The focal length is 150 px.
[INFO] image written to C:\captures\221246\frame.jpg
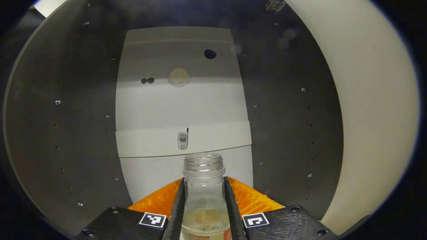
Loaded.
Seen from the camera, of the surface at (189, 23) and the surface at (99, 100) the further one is the surface at (189, 23).
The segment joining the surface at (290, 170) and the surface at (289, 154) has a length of 3.4 cm.
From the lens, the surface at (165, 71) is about 32.9 cm away.
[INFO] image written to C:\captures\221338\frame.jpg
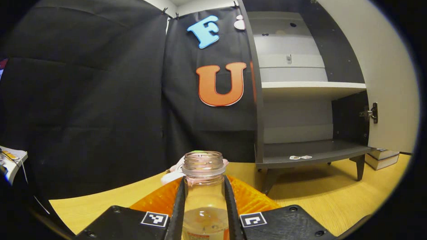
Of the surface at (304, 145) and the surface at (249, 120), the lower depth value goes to the surface at (304, 145).
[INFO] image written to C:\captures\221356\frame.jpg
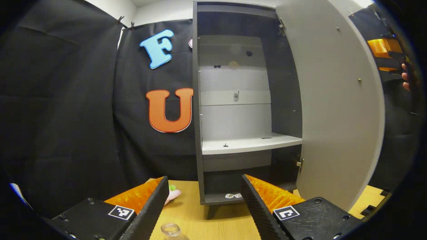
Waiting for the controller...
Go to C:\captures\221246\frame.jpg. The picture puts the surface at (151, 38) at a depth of 32.6 cm.
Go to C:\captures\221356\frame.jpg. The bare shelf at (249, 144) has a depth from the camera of 41.9 cm.
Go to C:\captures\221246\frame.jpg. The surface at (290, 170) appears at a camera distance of 22.3 cm.
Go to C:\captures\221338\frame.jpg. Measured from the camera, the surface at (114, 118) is 64.0 cm away.
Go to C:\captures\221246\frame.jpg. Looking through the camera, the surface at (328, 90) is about 13.8 cm away.
